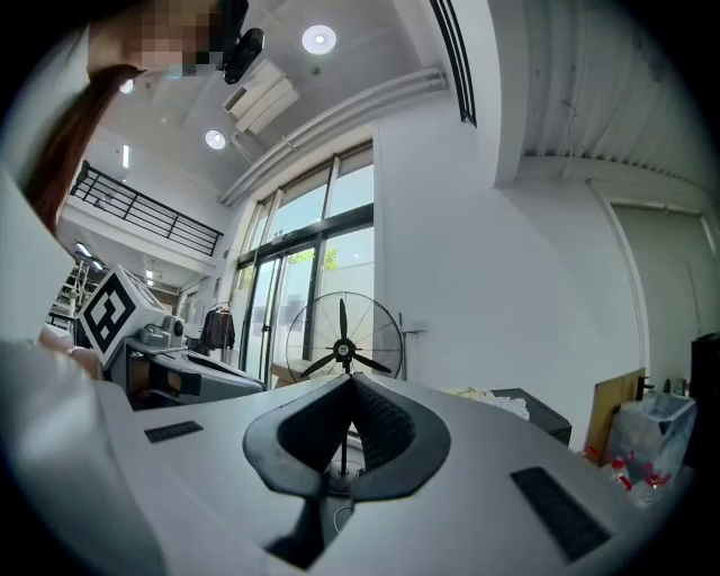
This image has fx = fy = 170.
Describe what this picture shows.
A fisheye view from a gripper shows a bright, white-walled room with a black-bladed fan before tall windows, a cube with a black-and-white marker on the left, and a bin and plastic bottles on the right.
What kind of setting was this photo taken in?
Indoors, in a high-ceilinged workspace
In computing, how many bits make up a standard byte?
Eight bits
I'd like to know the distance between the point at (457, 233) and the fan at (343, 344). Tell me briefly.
I get 118 cm.
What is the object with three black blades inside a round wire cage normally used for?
It is used to move air around and keep people cool.
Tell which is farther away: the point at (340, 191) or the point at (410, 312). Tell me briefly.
The point at (340, 191) is further.
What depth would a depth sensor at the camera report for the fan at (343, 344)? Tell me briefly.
The camera is 103 cm from the fan at (343, 344).
